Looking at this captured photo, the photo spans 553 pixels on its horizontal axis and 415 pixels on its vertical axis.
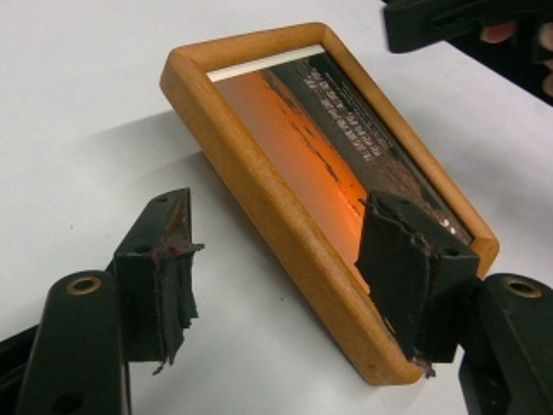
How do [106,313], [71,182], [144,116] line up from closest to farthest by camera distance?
[106,313] < [71,182] < [144,116]

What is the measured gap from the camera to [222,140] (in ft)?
0.51

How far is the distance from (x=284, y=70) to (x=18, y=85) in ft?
0.50

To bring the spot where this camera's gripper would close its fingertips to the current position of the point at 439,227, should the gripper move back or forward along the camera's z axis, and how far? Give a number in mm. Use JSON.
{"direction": "back", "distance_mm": 28}

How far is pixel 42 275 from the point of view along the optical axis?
143mm

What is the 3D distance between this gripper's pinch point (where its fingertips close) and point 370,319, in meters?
0.06

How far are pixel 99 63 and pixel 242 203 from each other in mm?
161

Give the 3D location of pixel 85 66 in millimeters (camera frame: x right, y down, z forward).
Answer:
(-124, -92, 233)

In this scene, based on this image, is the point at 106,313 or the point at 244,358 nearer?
the point at 106,313

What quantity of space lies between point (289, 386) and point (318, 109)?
13.3 centimetres

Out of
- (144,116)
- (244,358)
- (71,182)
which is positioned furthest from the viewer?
(144,116)

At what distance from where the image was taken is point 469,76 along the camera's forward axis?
429 millimetres

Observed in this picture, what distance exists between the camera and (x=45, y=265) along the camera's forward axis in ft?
0.48

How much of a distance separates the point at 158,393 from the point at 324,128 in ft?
0.46

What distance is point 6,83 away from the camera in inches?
7.93

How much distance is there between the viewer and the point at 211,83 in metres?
0.16

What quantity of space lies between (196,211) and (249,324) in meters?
0.06

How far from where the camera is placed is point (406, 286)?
8.4cm

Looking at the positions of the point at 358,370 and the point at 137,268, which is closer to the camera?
the point at 137,268

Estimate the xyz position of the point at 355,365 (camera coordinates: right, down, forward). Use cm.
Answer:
(3.2, 6.6, 15.8)

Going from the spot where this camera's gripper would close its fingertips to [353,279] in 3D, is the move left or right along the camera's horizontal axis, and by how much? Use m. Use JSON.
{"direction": "right", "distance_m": 0.031}

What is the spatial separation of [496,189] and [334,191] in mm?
185

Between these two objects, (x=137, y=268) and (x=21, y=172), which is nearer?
(x=137, y=268)

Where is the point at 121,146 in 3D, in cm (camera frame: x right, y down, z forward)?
(-8.6, -3.4, 20.1)

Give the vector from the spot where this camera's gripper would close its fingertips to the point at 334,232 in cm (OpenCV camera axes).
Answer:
(2.5, 0.3, 5.1)

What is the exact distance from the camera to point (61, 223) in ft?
0.53

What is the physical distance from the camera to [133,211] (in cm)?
17.7
